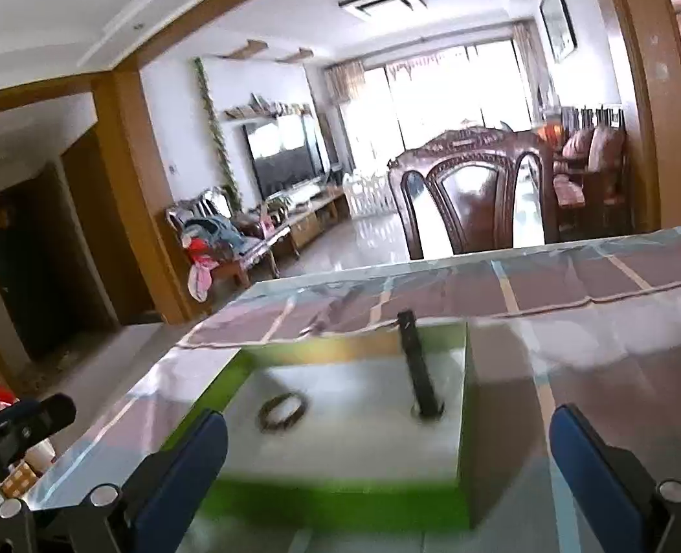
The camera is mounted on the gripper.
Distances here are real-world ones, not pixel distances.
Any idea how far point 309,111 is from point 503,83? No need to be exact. Roughly 2.9 m in a straight line.
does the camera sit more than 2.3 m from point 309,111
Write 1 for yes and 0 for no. 1
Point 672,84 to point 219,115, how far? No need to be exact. It comes to 4.0 m.
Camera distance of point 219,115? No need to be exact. 3.9 m, roughly.
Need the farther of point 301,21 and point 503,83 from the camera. Point 503,83 is further.
